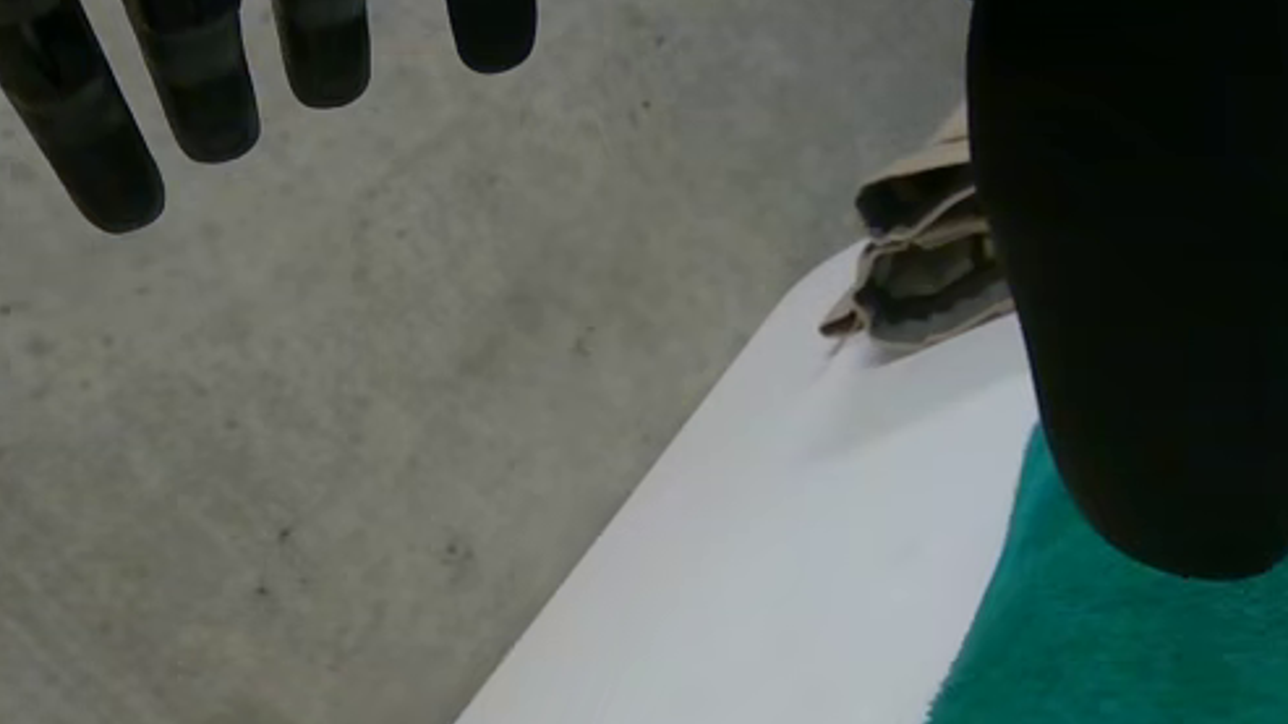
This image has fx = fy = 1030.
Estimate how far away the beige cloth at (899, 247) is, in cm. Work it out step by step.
True size ≈ 10.0 cm
Edges: (880, 170), (923, 345)
Size in the image = √((923 - 880)² + (345 - 170)²) = 180 px
Distance = focal length · true size / size in the image = 1030 · 10.0 / 180 = 57.2 cm
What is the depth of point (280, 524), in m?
0.663
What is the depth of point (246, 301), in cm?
68.6
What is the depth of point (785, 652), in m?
0.431
